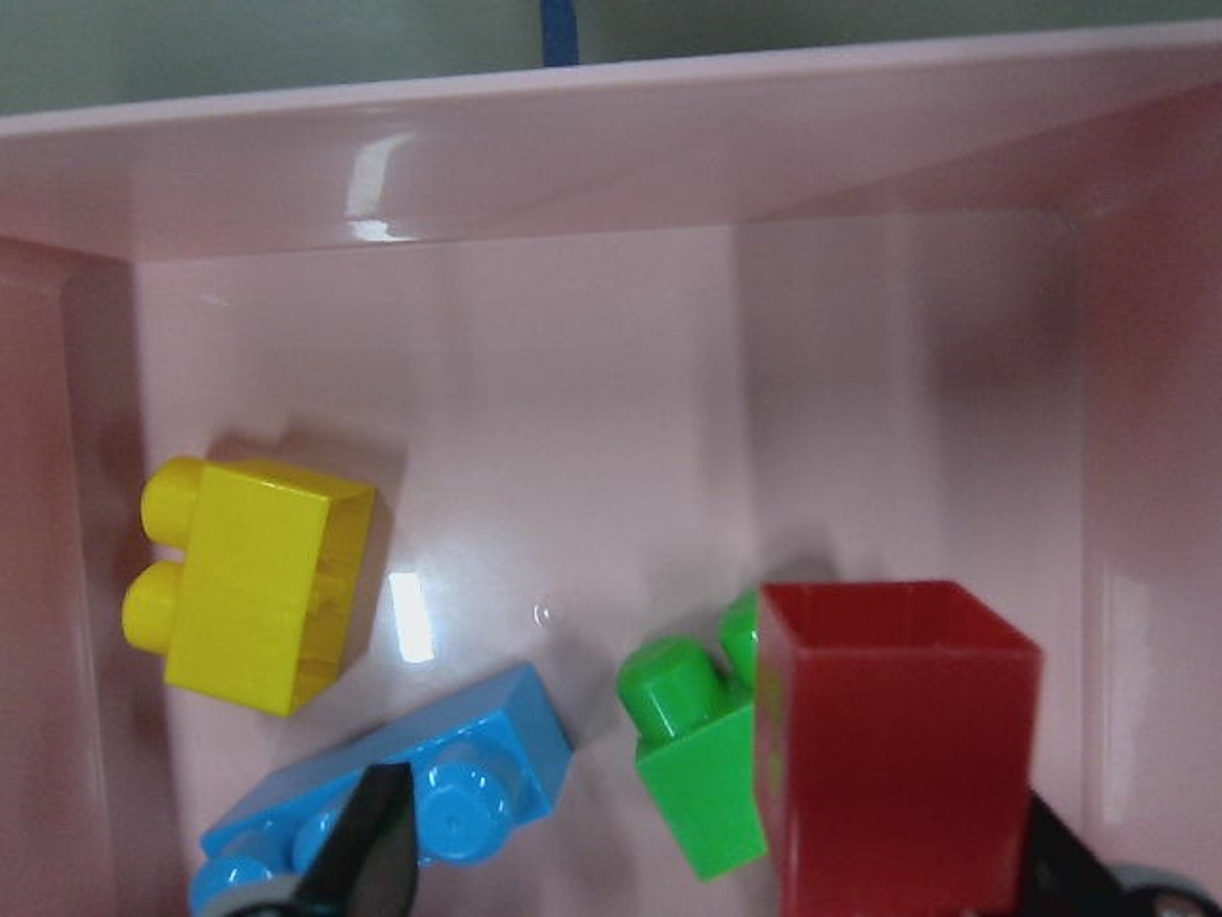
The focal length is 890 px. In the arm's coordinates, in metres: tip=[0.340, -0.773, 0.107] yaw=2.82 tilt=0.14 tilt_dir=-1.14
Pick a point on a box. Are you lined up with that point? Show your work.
Box: at (663, 335)
Spot straight below the gripper: (688, 672)
Offset right in the picture ≈ -0.006 m
Offset up in the picture ≈ 0.093 m
Picture right, in the arm's axes = (cos(yaw), sin(yaw)) = (cos(2.82), sin(2.82)) = (-0.949, 0.316)
Picture up, in the arm's axes = (-sin(yaw), cos(yaw)) = (-0.316, -0.949)
Move = offset right × picture right + offset up × picture up = -0.006 × (-0.949, 0.316) + 0.093 × (-0.316, -0.949) = (-0.024, -0.090) m
Target = tip + move = (0.340, -0.773) + (-0.024, -0.090) = (0.316, -0.863) m
Distance to move = √((-0.024)² + (-0.090)²) = 0.093 m
Lined up (within 0.02 m)? 0.093 ≥ 0.02, so no
